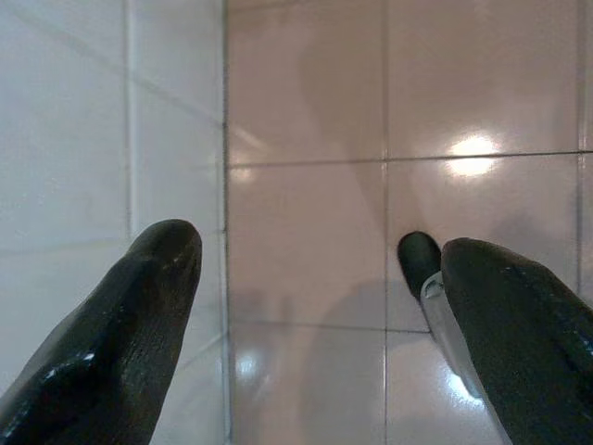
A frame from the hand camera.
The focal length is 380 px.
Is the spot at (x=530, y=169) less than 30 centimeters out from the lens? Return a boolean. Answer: false
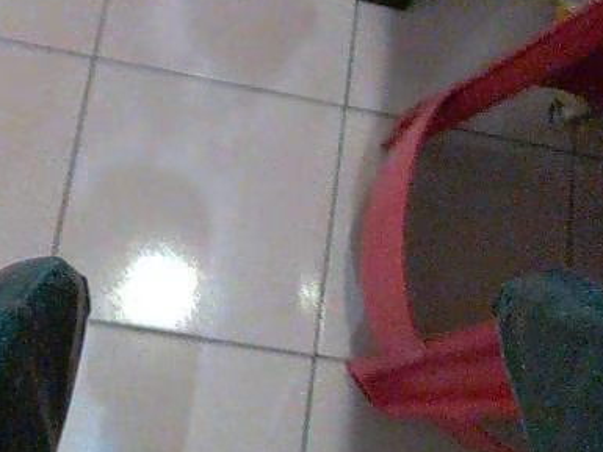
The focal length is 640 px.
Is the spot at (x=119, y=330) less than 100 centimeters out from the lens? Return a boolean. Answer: true
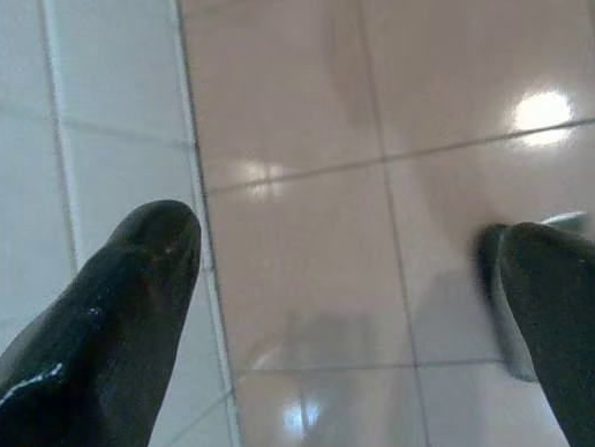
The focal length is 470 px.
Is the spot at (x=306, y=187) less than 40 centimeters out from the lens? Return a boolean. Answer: false
